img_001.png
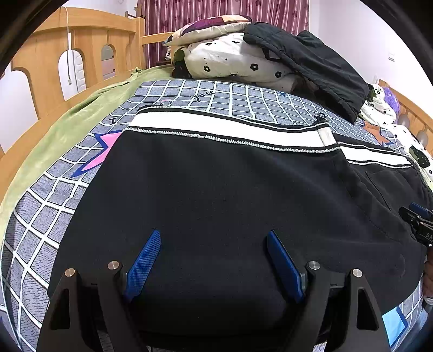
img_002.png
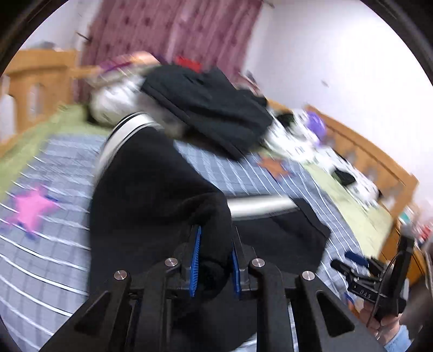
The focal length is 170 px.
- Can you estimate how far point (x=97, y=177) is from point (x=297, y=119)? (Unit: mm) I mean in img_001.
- 364 millimeters
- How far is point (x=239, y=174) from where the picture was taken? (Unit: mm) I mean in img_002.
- 493 millimeters
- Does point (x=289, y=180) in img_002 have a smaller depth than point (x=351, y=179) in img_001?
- No
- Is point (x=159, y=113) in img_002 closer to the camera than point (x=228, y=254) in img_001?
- No
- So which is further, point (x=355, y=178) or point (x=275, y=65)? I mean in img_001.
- Point (x=275, y=65)
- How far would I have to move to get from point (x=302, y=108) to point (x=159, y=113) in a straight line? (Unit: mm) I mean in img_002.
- 1609 millimeters
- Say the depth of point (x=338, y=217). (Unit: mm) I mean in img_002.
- 456 millimeters
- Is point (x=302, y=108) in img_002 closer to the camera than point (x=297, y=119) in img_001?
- No
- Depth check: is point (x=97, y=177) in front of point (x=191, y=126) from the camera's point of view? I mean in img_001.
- Yes
